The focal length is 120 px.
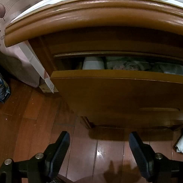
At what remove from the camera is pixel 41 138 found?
19.71 inches

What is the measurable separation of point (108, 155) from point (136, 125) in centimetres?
15.9

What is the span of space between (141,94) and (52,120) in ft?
1.605

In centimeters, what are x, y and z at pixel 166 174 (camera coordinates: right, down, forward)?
(4.5, 4.9, 4.5)

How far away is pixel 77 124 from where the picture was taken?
0.499m

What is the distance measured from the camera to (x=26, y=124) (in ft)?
1.840

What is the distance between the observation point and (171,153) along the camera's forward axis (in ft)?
1.092

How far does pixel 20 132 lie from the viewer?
1.766 ft

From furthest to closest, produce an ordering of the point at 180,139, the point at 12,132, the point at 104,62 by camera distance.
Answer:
the point at 12,132, the point at 180,139, the point at 104,62

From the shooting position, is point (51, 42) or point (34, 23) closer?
point (34, 23)

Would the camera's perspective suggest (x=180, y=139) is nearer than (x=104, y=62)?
No

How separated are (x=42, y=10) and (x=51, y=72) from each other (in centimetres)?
13.5

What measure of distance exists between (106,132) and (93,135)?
5.4cm

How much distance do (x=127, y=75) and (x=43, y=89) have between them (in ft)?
1.864

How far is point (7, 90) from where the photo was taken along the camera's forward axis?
0.718 meters

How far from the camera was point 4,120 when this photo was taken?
0.611 metres

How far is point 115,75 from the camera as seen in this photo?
14.8 cm

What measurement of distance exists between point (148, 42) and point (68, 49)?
0.370 ft

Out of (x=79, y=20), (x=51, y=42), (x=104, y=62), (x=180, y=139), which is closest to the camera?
(x=79, y=20)

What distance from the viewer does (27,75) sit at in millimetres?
544

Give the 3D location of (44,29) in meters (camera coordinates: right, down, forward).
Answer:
(-0.055, -0.072, 0.112)

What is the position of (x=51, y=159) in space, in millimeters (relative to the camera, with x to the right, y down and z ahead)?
(-30, 48, 69)

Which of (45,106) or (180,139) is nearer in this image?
(180,139)
